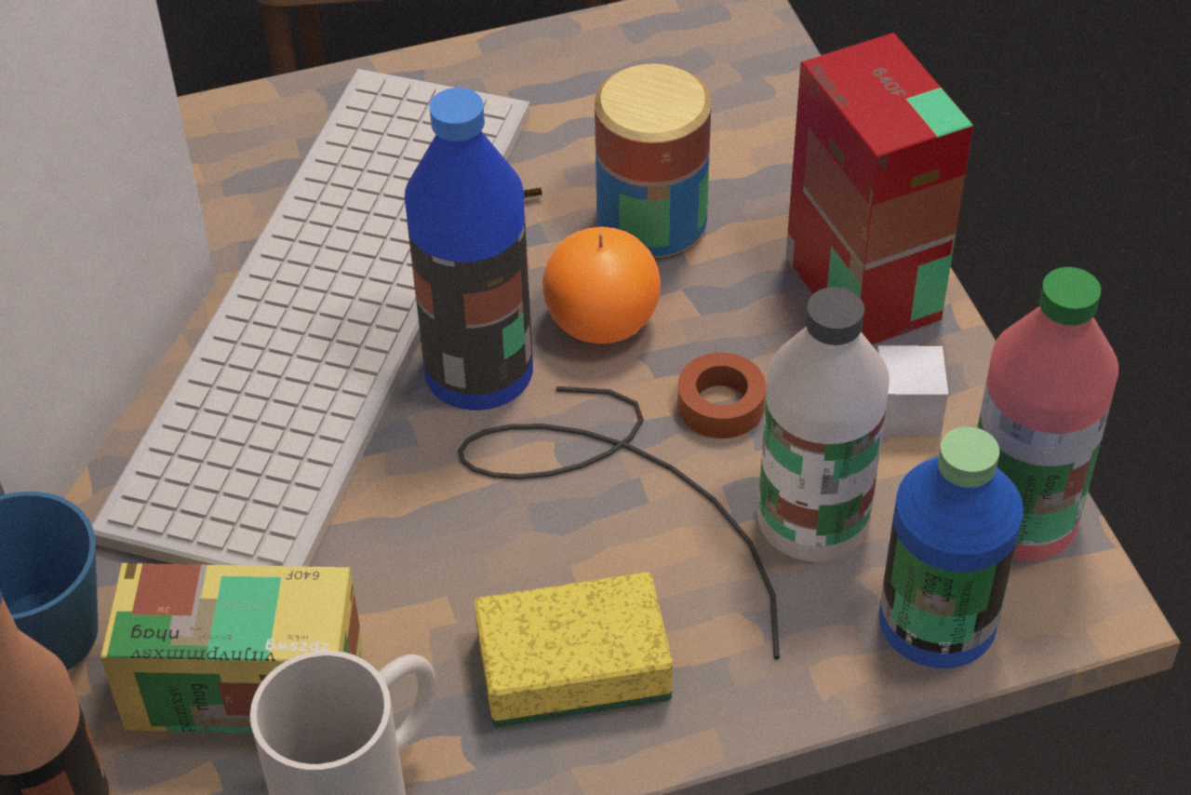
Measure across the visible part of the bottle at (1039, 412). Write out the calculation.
Actual size ≈ 6.7 cm
Edge pixels: (983, 398), (1103, 429)
Size in pixels = √((1103 - 983)² + (429 - 398)²) = 124 px
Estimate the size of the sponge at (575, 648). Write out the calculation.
Actual size ≈ 10.2 cm
Edge pixels: (482, 663), (665, 634)
Size in pixels = √((665 - 482)² + (663 - 634)²) = 185 px
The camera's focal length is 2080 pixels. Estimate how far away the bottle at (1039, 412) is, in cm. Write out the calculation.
Distance from the camera = focal length · actual size / size in pixels = 2080 · 6.7 / 124 = 112.4 cm
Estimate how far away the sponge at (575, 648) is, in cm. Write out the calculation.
Distance from the camera = focal length · actual size / size in pixels = 2080 · 10.2 / 185 = 114.7 cm
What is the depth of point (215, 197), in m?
1.424
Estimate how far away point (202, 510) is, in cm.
122.4
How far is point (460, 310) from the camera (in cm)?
122.7
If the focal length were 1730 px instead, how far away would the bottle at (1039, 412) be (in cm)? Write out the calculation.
Distance from the camera = focal length · actual size / size in pixels = 1730 · 6.7 / 124 = 93.5 cm
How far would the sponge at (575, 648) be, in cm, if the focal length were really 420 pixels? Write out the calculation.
Distance from the camera = focal length · actual size / size in pixels = 420 · 10.2 / 185 = 23.2 cm
